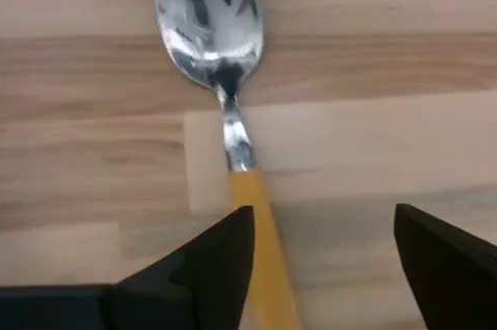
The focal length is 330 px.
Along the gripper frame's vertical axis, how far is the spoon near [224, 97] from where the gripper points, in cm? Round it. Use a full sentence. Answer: In the gripper's frame, the vertical correction needed to align with the spoon near [224, 97] is 3 cm up.
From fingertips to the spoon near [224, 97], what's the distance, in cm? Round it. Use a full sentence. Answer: Measured at the fingertips, my distance to the spoon near [224, 97] is 7 cm.
